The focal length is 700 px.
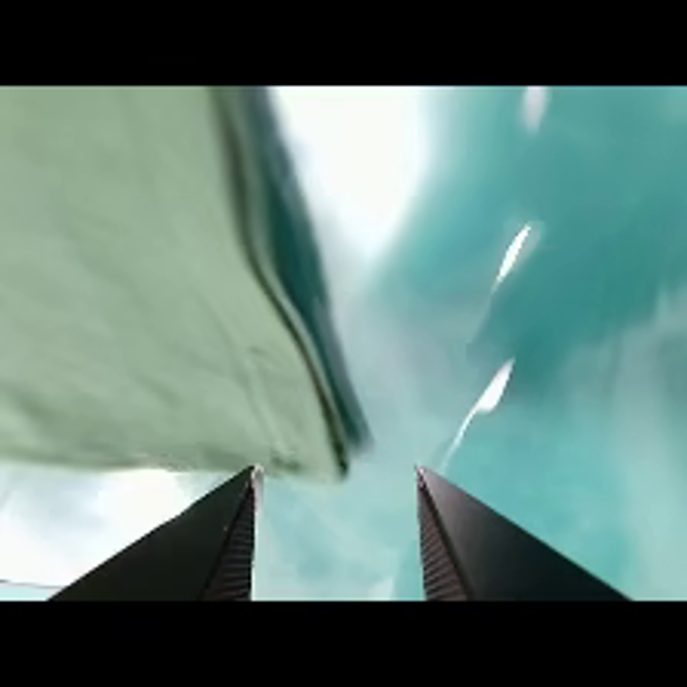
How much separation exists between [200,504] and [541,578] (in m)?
0.07

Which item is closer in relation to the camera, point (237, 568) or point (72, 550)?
point (237, 568)

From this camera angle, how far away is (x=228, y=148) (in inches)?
7.76

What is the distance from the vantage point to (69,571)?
1.392 ft

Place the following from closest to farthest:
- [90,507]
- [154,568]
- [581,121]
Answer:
[154,568] < [581,121] < [90,507]

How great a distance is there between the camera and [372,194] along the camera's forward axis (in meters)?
0.19

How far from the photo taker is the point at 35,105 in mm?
202

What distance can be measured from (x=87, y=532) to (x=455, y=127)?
0.967 feet

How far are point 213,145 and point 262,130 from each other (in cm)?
1.6

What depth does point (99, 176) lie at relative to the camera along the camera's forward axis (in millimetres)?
217

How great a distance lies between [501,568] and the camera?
11.4cm

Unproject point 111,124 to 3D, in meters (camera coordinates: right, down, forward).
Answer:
(-0.054, -0.074, 0.203)

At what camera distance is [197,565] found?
11.6 centimetres

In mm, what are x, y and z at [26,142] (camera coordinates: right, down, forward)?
(-83, -73, 214)

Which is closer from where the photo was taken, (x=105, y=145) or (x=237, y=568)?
(x=237, y=568)

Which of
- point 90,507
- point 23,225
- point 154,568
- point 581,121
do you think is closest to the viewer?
point 154,568

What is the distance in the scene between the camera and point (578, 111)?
0.538 feet

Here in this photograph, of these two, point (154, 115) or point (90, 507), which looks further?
point (90, 507)

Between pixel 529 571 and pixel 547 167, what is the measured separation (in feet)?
0.35

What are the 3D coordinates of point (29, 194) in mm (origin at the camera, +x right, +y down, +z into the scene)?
(-88, -61, 229)

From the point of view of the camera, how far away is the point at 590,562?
11.10 inches
